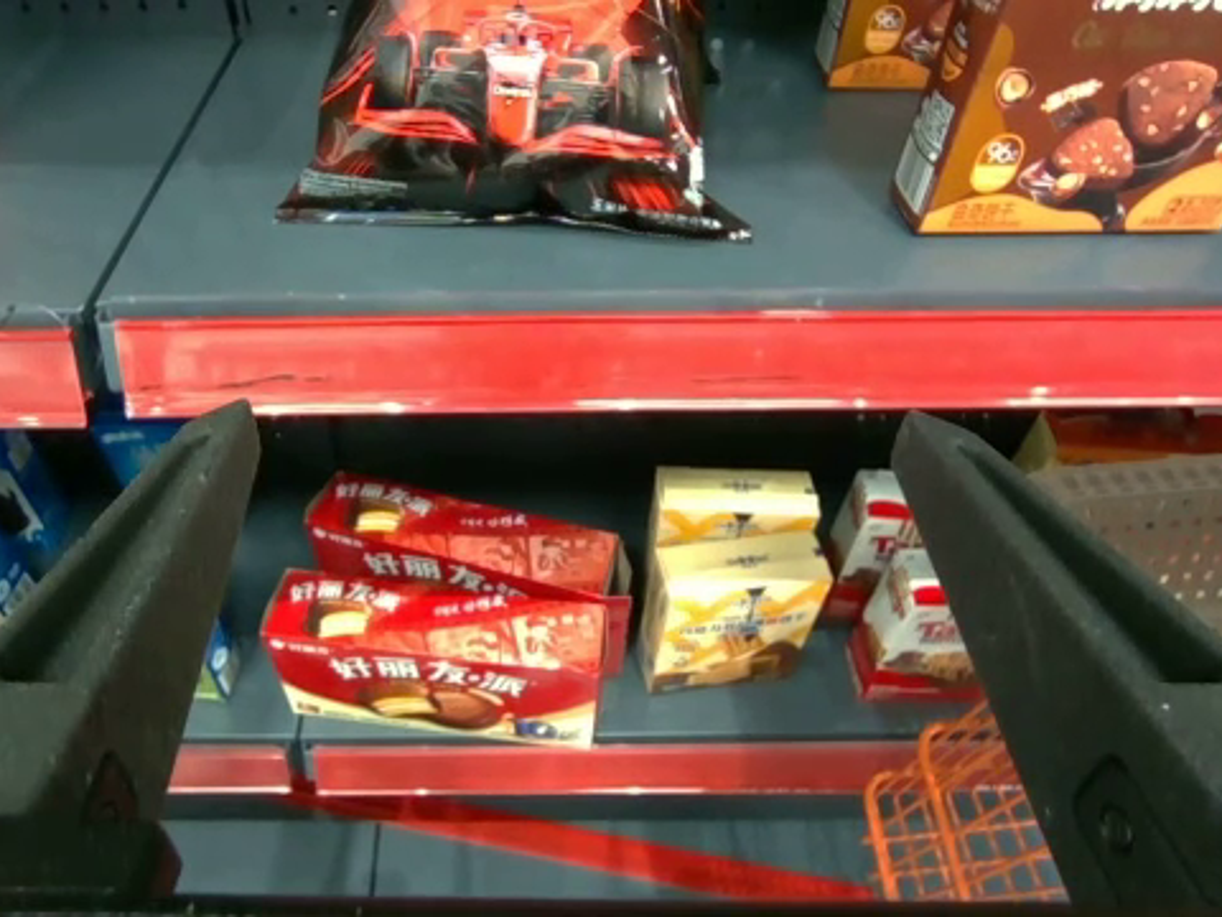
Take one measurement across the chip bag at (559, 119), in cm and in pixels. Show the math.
Actual size ~ 16.6 cm
Edges: (322, 119), (701, 119)
Size in the image = 701 - 322 = 379 px
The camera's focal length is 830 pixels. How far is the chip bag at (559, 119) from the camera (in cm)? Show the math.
Depth = focal length * actual size / size in the image = 830 * 16.6 / 379 = 36.4 cm
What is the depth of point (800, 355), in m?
0.375
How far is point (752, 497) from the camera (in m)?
0.664
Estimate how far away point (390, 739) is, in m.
0.661
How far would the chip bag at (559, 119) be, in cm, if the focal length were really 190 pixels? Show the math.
Depth = focal length * actual size / size in the image = 190 * 16.6 / 379 = 8.3 cm
